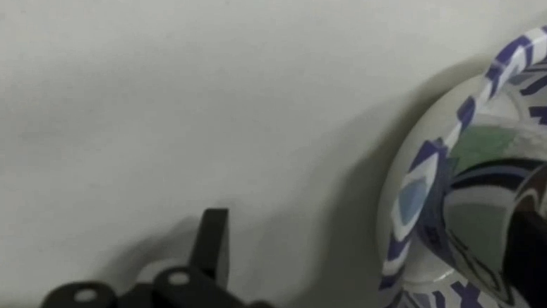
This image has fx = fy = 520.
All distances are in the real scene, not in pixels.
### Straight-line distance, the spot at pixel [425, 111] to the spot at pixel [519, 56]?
About 48 millimetres

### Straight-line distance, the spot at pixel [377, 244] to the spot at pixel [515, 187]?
About 62 millimetres

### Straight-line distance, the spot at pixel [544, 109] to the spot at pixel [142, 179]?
About 172 millimetres

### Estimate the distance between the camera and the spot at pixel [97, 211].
About 145 millimetres

